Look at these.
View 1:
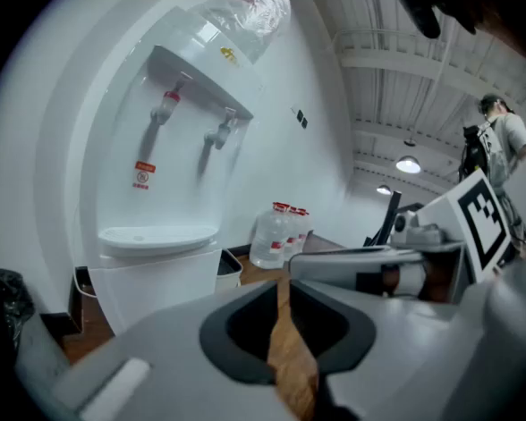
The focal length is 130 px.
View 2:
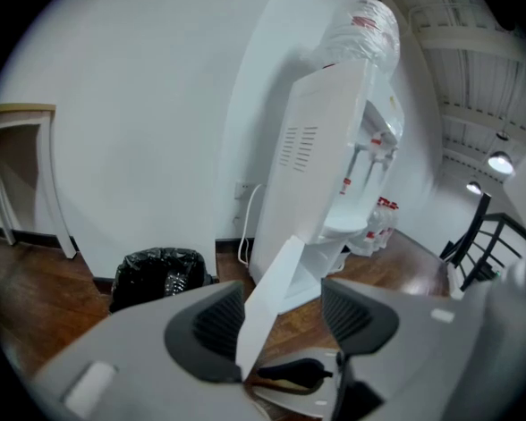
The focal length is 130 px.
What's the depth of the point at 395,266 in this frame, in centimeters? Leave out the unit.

84.2

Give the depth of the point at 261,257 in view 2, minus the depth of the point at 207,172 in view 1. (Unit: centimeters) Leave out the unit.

23.1

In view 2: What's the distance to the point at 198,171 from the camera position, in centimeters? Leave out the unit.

31.4

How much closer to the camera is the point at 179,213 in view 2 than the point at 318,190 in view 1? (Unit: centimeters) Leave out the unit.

163.8

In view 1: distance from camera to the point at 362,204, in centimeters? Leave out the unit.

378.3

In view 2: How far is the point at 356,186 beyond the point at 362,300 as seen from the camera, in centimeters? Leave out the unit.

26.1

